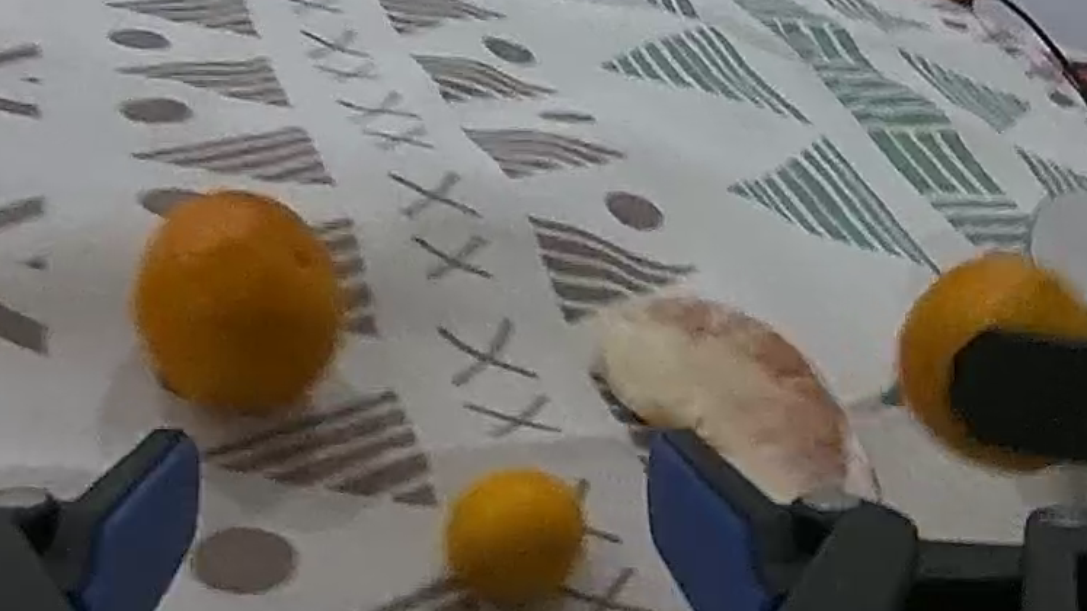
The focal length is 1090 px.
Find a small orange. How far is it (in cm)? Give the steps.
Location: (515, 533)
Endpoints: (443, 539), (584, 539)
Size in pixels = 584 - 443 = 141 px
Physical size ≈ 2.4 cm
Distance from the camera = focal length · physical size / size in pixels = 1090 · 2.4 / 141 = 18.6 cm
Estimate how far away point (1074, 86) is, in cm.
51.1
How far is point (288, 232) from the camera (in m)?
0.202
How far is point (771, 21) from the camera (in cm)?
45.6
